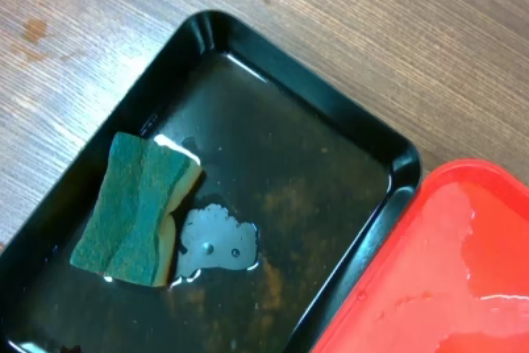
Q1. Looking at the gripper camera image, is the green-and-yellow sponge near [124, 245] narrower than 10 centimeters?
a) No
b) Yes
A1. b

Q2. Tell me whether the green-and-yellow sponge near [124, 245] is left or right of the red tray near [490, 285] in the image.
a) right
b) left
A2. b

Q3. For the black tray near [198, 344], the stationary target, which direction must the red tray near [490, 285] be moved horizontally in the image?
a) left
b) right
A3. a

Q4. From what you can see on screen, is the black tray near [198, 344] up or down from the green-and-yellow sponge near [124, 245]?
a) up
b) down
A4. b

